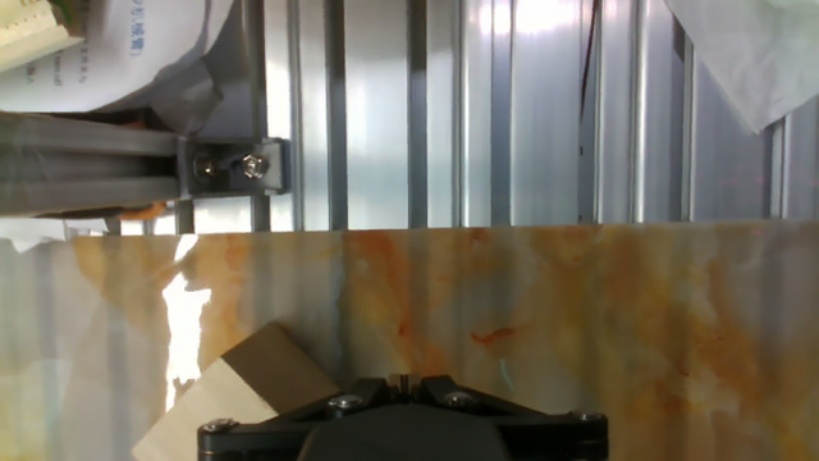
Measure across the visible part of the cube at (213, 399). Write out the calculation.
Actual span ≈ 7.5 cm
Edges: (151, 429), (307, 356)
Apparent span = √((307 - 151)² + (429 - 356)²) = 172 px
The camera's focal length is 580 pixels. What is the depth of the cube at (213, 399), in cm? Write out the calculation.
Depth = focal length × actual span / apparent span = 580 × 7.5 / 172 = 25.3 cm
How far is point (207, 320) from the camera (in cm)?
29.8
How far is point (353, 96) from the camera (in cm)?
28.1
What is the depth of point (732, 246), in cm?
26.2
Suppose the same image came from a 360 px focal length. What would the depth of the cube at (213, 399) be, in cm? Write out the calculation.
Depth = focal length × actual span / apparent span = 360 × 7.5 / 172 = 15.7 cm
